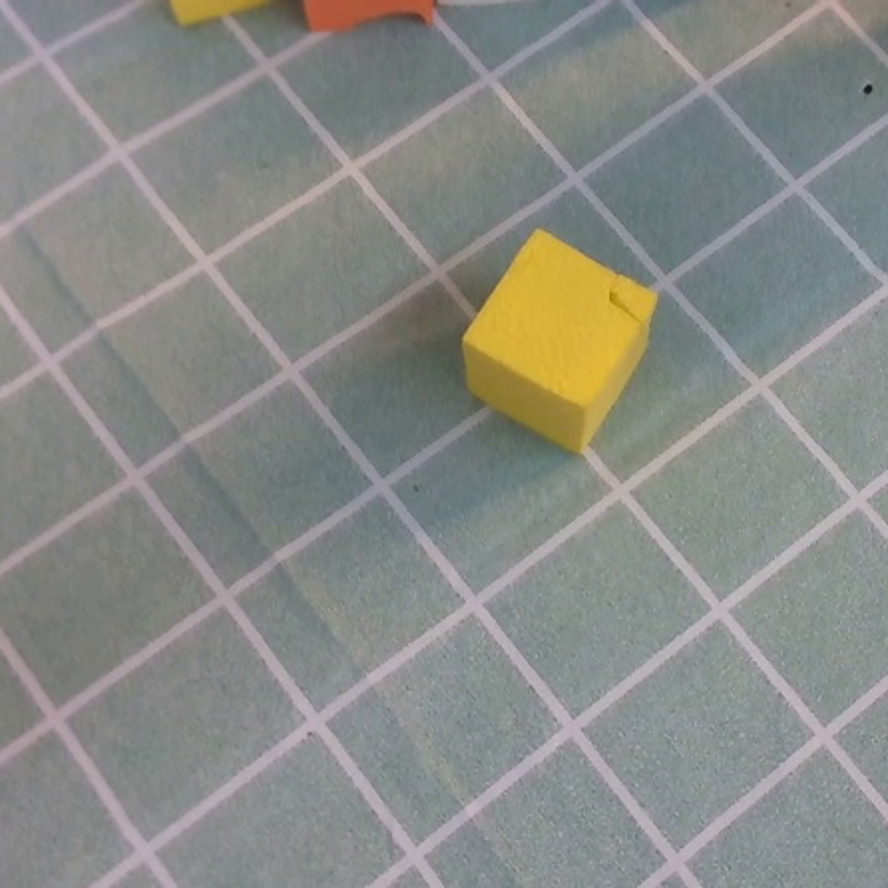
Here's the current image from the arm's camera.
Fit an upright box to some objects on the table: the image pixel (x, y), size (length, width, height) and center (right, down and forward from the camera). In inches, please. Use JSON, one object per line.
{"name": "yellow block", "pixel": [556, 343], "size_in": [1.5, 1.5, 1.5], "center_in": [1.2, -0.9, 12.5]}

